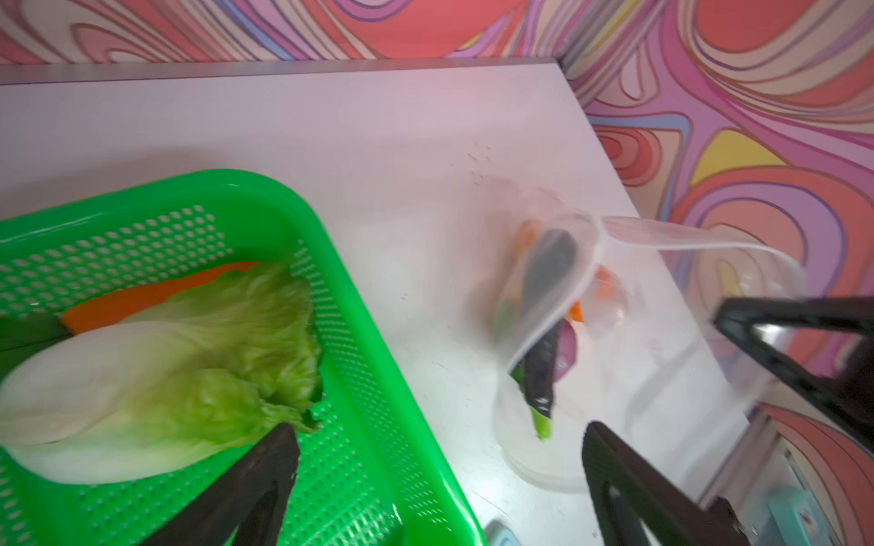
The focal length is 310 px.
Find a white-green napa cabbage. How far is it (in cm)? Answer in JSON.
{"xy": [174, 385], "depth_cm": 18.1}
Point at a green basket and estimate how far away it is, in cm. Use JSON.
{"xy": [378, 492], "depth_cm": 28.7}
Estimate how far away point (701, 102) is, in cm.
50.1
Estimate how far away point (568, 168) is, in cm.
53.4
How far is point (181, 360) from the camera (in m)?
0.191
